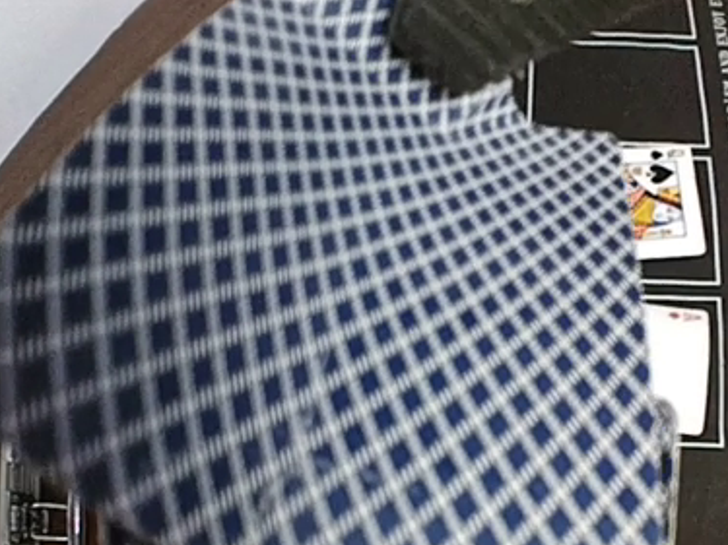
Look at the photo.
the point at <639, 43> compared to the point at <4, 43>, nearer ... point at <639, 43>
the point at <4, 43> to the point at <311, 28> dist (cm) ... 46.2
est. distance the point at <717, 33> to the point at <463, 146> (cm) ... 32.8
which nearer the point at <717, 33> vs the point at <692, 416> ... point at <692, 416>
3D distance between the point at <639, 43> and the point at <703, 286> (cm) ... 15.0
